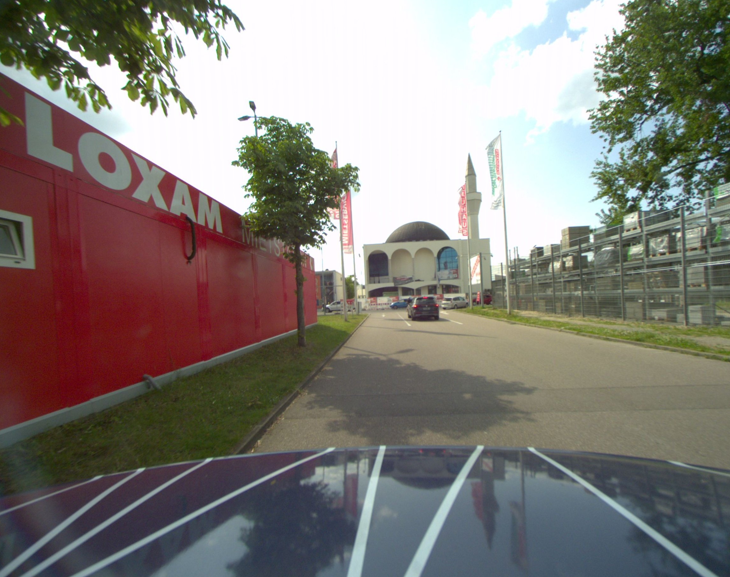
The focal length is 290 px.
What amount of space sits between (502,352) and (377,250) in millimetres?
48814

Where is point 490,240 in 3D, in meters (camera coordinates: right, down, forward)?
(23.38, -8.77, 52.03)

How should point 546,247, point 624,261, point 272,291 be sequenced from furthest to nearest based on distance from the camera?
point 546,247
point 624,261
point 272,291

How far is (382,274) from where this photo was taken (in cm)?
5802

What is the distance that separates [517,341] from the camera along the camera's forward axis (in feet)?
31.2

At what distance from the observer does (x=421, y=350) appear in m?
8.56

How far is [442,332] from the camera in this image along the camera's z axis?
1233 centimetres

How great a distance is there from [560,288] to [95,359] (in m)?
19.2

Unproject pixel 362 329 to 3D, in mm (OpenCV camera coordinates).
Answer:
(-61, 2317, 16277)

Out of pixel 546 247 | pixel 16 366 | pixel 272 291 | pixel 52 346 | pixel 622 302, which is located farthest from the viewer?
pixel 546 247

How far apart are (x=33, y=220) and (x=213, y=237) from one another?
3.28 m

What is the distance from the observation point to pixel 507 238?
18.0 m

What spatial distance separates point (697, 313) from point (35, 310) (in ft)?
52.1

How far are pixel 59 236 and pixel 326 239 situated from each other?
563 centimetres

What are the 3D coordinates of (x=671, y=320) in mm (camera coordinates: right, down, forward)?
(12118, 1238, 10543)

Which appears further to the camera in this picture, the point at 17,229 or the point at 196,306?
the point at 196,306

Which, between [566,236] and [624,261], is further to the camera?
[566,236]

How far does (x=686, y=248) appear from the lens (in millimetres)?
9222

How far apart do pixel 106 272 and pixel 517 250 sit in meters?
26.7

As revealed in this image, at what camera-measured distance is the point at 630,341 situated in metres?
7.97

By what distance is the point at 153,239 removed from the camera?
496cm

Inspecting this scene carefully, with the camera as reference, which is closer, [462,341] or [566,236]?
[462,341]

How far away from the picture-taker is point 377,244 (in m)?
53.4
